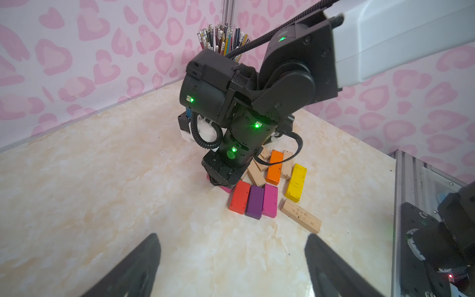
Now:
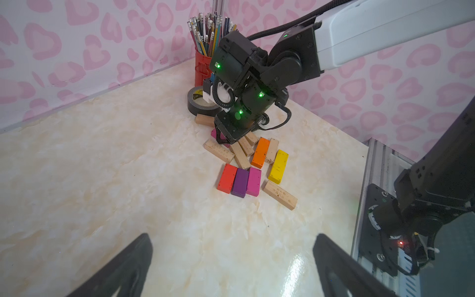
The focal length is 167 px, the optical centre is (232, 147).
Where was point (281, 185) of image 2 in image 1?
[301, 204]
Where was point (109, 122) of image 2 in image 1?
[116, 136]
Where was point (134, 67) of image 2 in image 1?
[144, 81]
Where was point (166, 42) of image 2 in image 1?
[176, 56]
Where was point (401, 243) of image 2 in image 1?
[452, 277]
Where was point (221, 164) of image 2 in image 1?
hidden
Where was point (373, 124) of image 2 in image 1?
[400, 135]
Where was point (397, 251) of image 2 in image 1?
[449, 288]
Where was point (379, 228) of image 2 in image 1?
[423, 258]
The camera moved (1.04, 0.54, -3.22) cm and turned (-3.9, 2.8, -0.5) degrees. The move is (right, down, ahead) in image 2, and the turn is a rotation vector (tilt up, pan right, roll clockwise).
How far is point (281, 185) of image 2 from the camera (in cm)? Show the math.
Match in image 1: (301, 204)
Lens distortion: small
Without the rotation = (301, 204) rotated by (3.9, -2.8, 0.5) degrees = (290, 191)
Disparity in x = 290 - 281 = 9 px, too small to triangulate
Depth by eye ≈ 40.4 cm
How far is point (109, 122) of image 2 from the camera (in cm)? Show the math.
Match in image 1: (116, 136)
Lens distortion: small
Without the rotation = (116, 136) rotated by (3.9, -2.8, 0.5) degrees = (103, 123)
Disparity in x = 103 - 109 = -6 px, too small to triangulate
Depth by eye ≈ 41.1 cm
